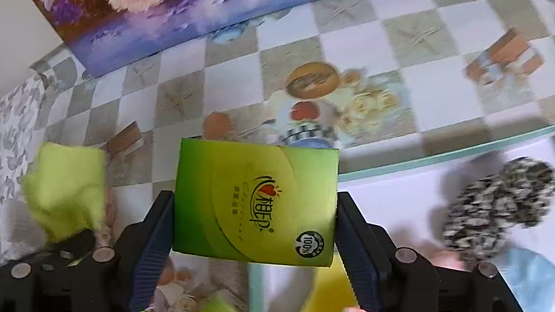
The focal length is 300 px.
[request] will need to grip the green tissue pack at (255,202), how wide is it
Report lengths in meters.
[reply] 0.061
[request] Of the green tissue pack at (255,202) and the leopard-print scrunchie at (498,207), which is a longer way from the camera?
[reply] leopard-print scrunchie
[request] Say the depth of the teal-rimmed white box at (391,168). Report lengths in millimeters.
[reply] 197
